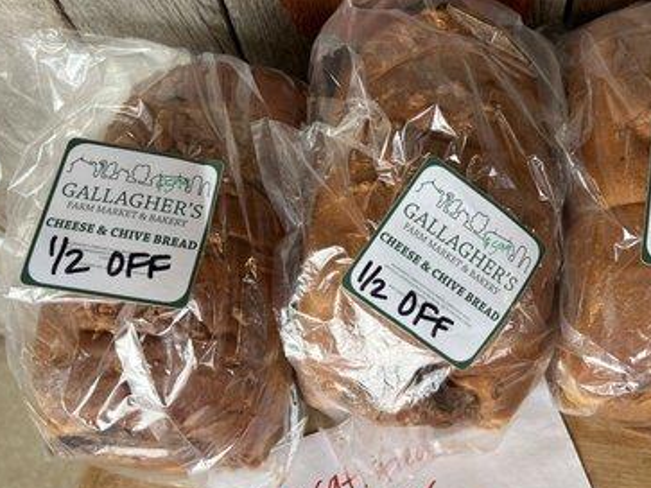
1. From this vantage point, how far off is the gallagher's label located at column 445, row 264?
24.8 inches.
